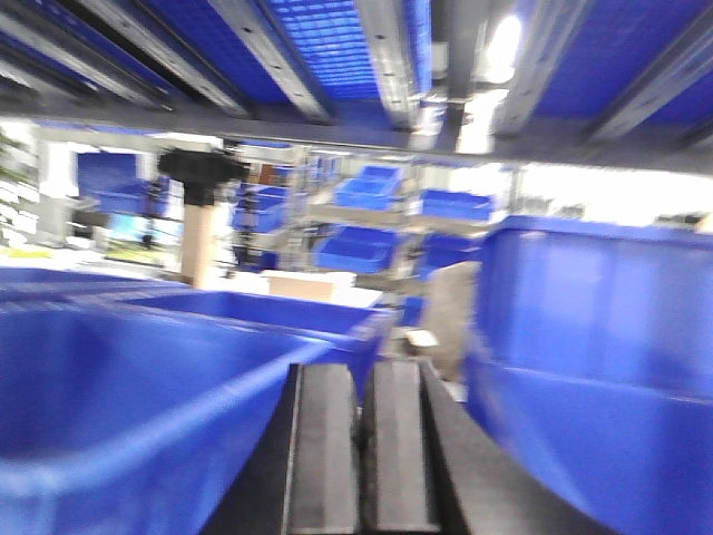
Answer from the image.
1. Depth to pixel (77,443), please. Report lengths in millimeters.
640
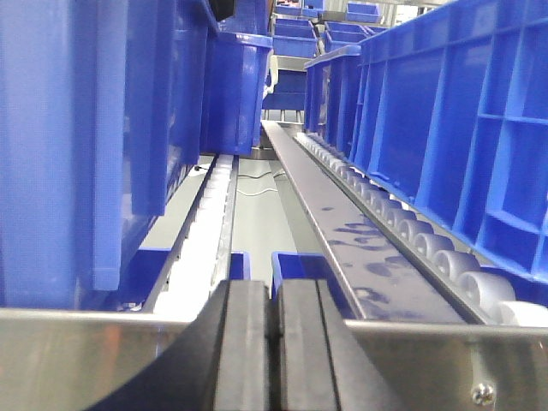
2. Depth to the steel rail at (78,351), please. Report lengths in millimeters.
164
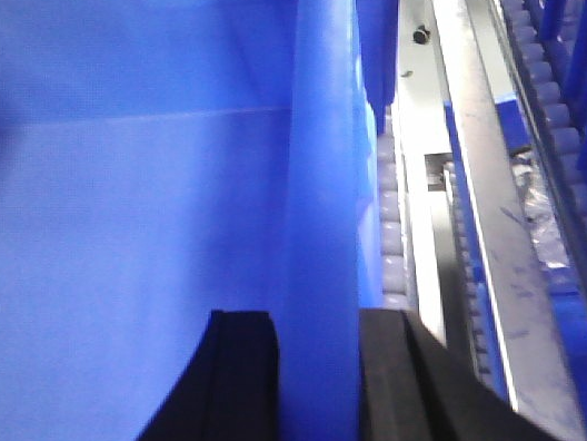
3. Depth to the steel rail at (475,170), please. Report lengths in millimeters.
457
